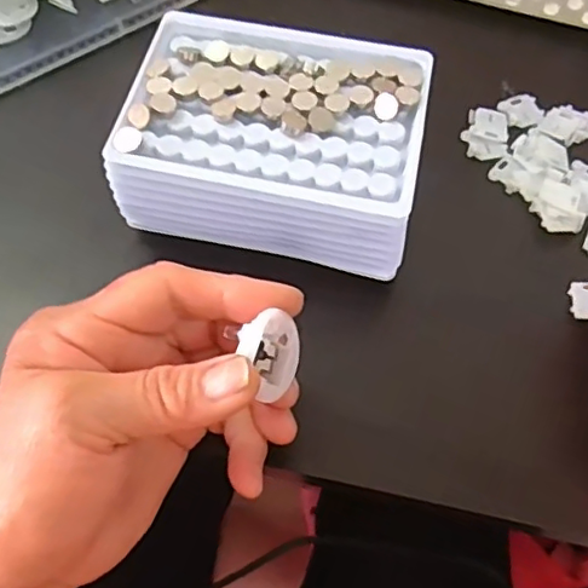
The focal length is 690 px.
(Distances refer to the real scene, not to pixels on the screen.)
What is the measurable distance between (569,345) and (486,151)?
4.45 inches

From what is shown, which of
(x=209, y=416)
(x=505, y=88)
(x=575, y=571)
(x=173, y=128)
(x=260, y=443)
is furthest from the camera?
(x=575, y=571)

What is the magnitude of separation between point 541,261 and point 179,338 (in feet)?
0.61

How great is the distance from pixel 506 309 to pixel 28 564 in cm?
23.6

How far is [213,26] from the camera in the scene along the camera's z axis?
1.108 ft

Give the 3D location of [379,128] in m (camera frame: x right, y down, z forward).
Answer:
(0.038, -0.074, 0.310)

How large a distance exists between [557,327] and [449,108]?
135 mm

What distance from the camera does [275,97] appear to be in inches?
12.23

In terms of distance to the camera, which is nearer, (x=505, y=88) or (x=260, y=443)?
(x=260, y=443)

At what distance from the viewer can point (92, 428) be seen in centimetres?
21.6

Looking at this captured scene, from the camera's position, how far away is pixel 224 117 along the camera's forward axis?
307 millimetres

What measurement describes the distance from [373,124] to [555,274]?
0.379 ft

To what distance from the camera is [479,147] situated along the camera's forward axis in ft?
1.20

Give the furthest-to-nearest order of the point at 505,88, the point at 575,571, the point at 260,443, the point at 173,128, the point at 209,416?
1. the point at 575,571
2. the point at 505,88
3. the point at 173,128
4. the point at 260,443
5. the point at 209,416

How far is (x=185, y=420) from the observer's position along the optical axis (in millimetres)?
223

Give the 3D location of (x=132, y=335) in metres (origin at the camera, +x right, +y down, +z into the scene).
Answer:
(-0.058, 0.015, 0.249)

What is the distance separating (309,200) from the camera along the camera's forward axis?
0.29 m

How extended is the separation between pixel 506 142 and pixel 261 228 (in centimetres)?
14.8

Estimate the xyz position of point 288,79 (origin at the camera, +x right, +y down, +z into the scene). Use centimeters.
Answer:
(-0.2, -9.8, 31.8)

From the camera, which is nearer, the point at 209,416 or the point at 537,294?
the point at 209,416

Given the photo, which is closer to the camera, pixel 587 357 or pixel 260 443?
pixel 260 443

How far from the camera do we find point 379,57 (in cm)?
32.7

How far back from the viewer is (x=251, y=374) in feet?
0.72
